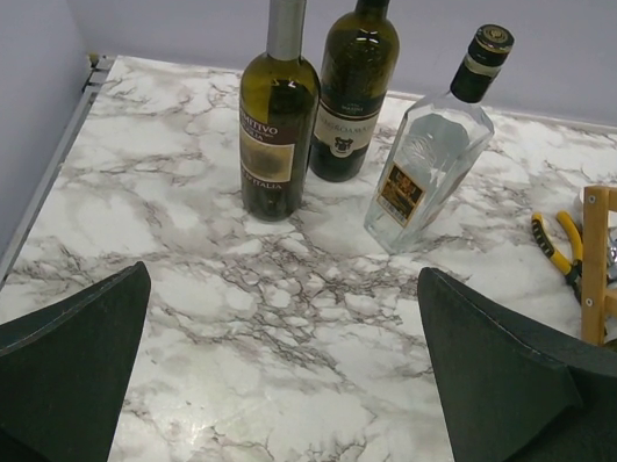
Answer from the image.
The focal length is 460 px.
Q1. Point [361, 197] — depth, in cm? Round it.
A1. 58 cm

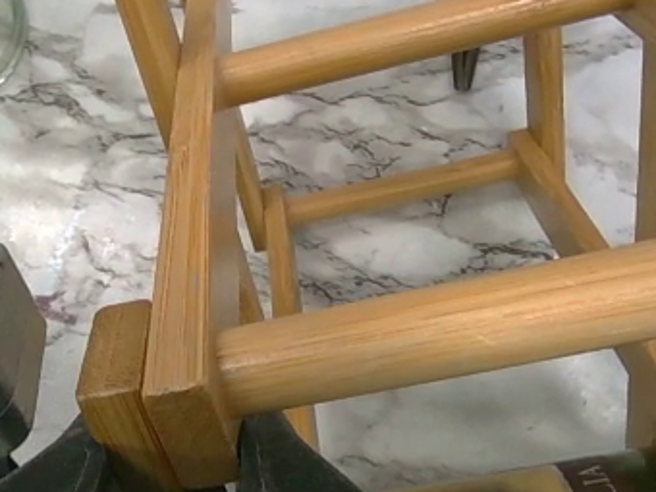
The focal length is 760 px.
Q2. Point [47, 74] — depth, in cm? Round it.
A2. 37 cm

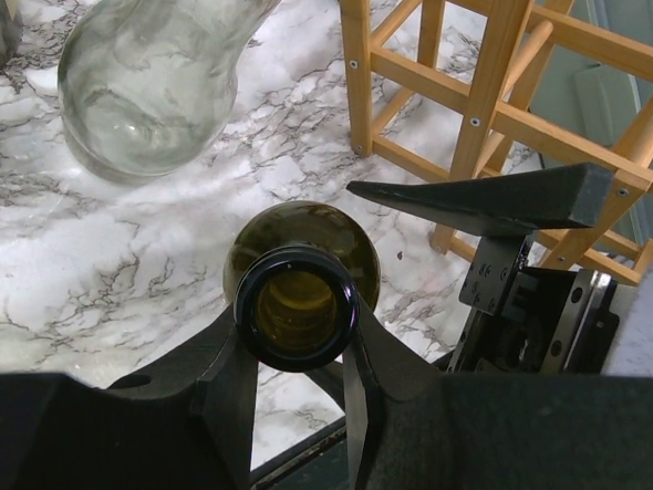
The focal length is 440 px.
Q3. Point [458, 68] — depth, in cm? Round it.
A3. 51 cm

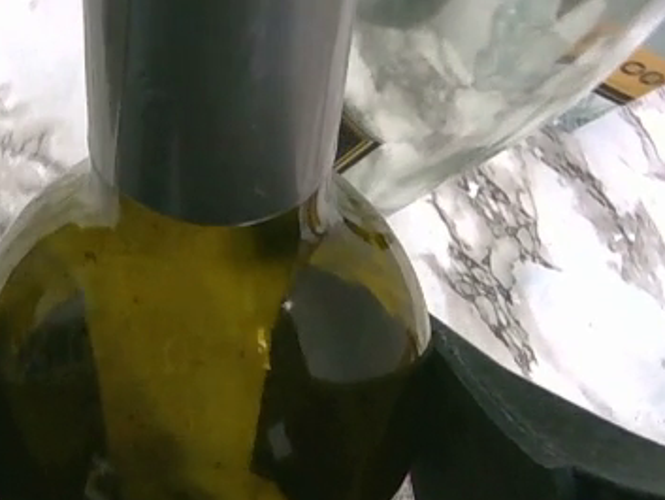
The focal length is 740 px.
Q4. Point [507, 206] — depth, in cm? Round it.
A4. 37 cm

